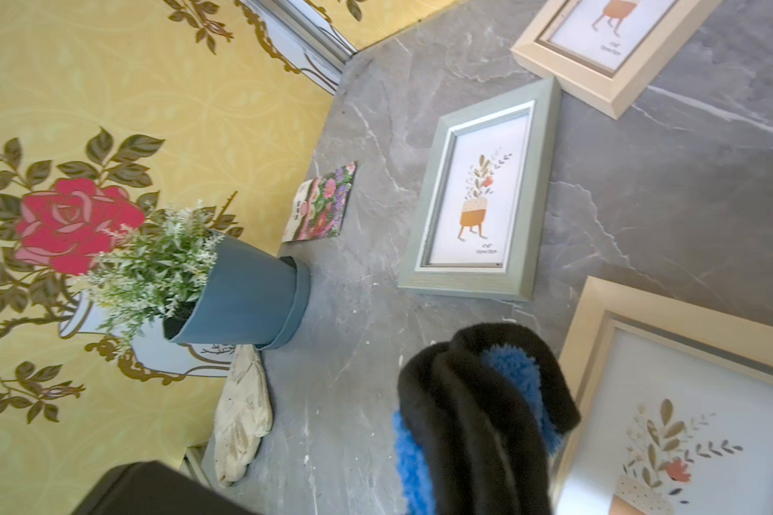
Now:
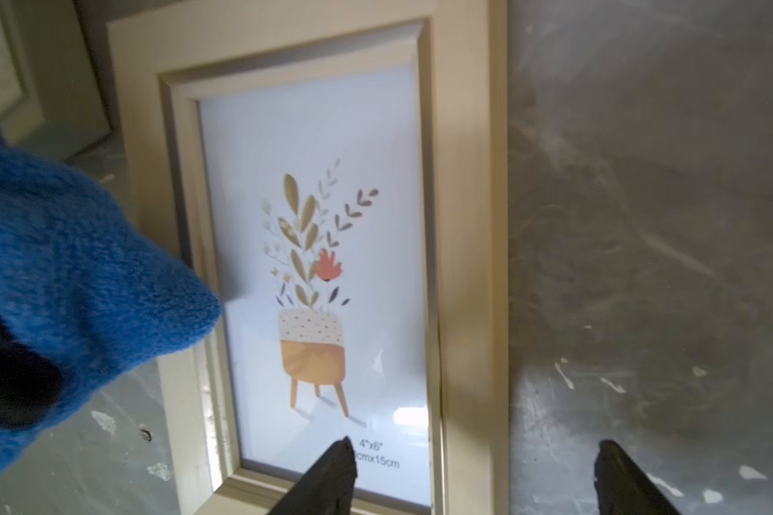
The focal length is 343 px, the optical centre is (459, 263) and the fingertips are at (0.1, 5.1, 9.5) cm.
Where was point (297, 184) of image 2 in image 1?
[673, 409]
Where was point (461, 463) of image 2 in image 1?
out of view
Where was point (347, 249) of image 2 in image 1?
[699, 468]
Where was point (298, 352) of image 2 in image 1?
[626, 510]
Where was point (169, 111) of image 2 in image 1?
[603, 326]
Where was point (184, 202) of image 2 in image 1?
[590, 373]
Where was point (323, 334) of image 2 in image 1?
[654, 511]
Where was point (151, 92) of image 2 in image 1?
[598, 314]
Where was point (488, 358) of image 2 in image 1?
out of view
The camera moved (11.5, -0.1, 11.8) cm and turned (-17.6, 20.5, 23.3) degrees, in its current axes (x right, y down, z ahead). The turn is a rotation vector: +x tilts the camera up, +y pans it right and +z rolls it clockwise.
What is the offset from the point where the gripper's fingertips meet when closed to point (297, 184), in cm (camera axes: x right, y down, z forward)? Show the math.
Match in image 1: (673, 409)
Lens distortion: small
Without the rotation = (673, 409) rotated by (17.6, -20.5, -23.3) degrees = (538, 230)
Disparity in x = 538 − 297 = 241 px
Pixels from centre = 538 − 459 = 79 px
Depth = (focal length × move right − pixels from centre × move ahead) ÷ disparity = (343 × 11.5 − 79 × 11.8) ÷ 241 = (3944.5 − 932.2) ÷ 241 = 3012.3 ÷ 241 = 12.5 cm
Right of the camera ≈ -5.9 cm
Down from the camera ≈ -2.7 cm
From the fingertips = (right, down, depth) − fingertips = (-5.9, -2.7, 12.5) − (0.1, 5.1, 9.5) = (-6.0, -7.8, 3.0) cm
Between the fingers? no
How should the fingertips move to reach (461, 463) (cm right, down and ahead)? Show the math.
Match in image 1: out of view, so can't triangulate
Depth by eye ≈ 12.0 cm
Right of the camera ≈ 0.1 cm
Down from the camera ≈ 6.5 cm
From the fingertips = (right, down, depth) − fingertips = (0.1, 6.5, 12.0) − (0.1, 5.1, 9.5) = (0.0, 1.4, 2.5) cm
Between the fingers? no
